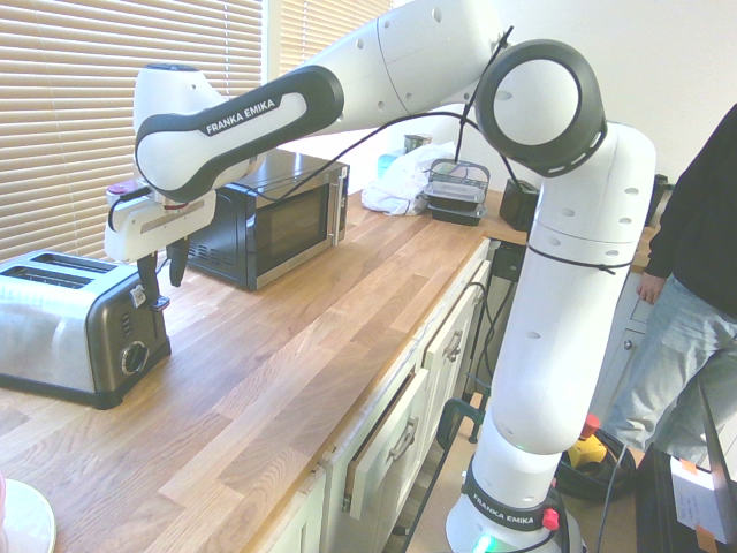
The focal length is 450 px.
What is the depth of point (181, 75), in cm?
56.7
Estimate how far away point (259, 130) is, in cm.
47.6
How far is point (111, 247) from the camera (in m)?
0.61
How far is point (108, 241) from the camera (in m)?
0.61
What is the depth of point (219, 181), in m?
0.55
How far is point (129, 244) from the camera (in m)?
0.61
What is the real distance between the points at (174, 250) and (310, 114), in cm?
40.9
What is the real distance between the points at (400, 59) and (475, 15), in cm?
7.8
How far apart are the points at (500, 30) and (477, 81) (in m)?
0.05
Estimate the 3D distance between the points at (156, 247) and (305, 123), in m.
0.34
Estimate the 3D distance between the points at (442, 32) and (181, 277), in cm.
56.7
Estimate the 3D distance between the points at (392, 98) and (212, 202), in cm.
40.6
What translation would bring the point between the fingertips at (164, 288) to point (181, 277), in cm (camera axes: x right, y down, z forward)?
2.2, -1.9, 1.7
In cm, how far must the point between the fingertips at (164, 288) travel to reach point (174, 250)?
6.6
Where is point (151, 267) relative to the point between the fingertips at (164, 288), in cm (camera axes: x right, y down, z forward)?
1.2, -3.3, -6.9
